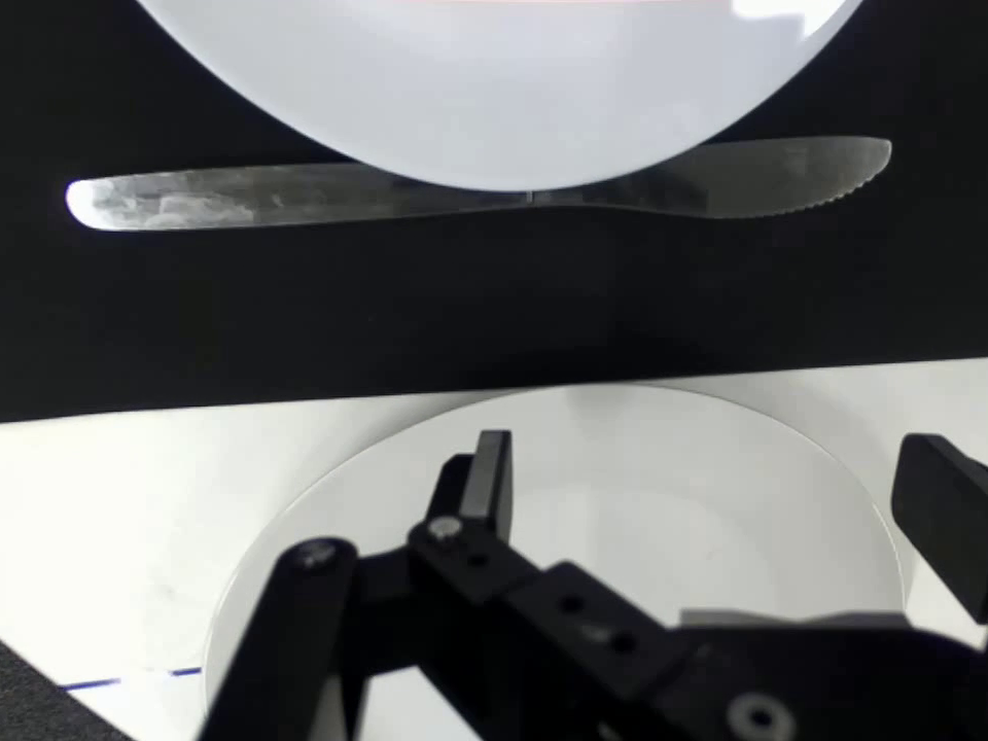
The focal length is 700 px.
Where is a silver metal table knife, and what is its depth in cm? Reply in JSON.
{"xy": [410, 198], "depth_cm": 18.7}
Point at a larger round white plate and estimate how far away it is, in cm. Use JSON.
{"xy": [636, 515], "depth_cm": 23.8}
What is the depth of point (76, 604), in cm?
23.2
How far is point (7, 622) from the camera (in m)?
0.232
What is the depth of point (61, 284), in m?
0.185
